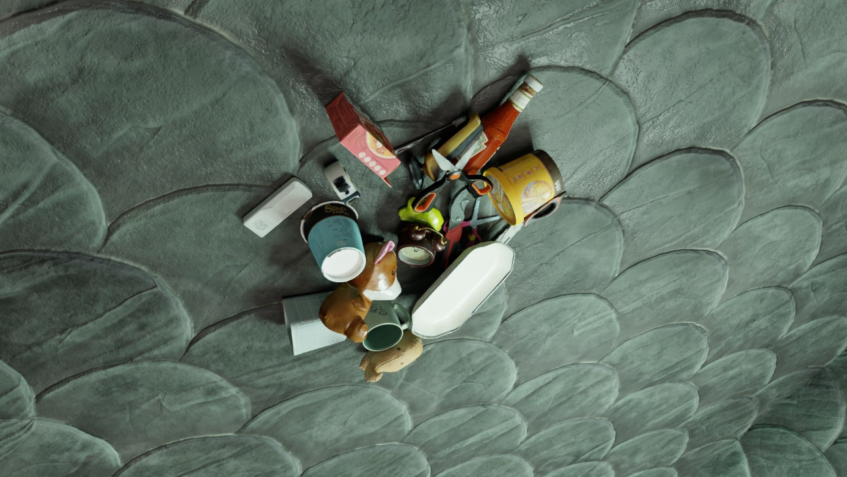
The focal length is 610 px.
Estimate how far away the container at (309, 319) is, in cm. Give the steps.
Opposite edges: (305, 294), (320, 348)
Physical size ~ 11.2 cm
Size in the image = sqrt((320 - 305)**2 + (348 - 294)**2) = 56 px
Depth = focal length * physical size / size in the image = 610 * 11.2 / 56 = 122.0 cm
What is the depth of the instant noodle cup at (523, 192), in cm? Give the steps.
Opposite edges: (490, 199), (561, 173)
Physical size ~ 14.1 cm
Size in the image = sqrt((561 - 490)**2 + (199 - 173)**2) = 76 px
Depth = focal length * physical size / size in the image = 610 * 14.1 / 76 = 113.2 cm
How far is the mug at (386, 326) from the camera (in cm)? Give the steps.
Opposite edges: (384, 300), (384, 350)
Physical size ~ 10.3 cm
Size in the image = 350 - 300 = 50 px
Depth = focal length * physical size / size in the image = 610 * 10.3 / 50 = 125.7 cm
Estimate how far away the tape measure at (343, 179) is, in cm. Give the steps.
Opposite edges: (328, 165), (352, 204)
Physical size ~ 7.8 cm
Size in the image = sqrt((352 - 328)**2 + (204 - 165)**2) = 46 px
Depth = focal length * physical size / size in the image = 610 * 7.8 / 46 = 103.4 cm
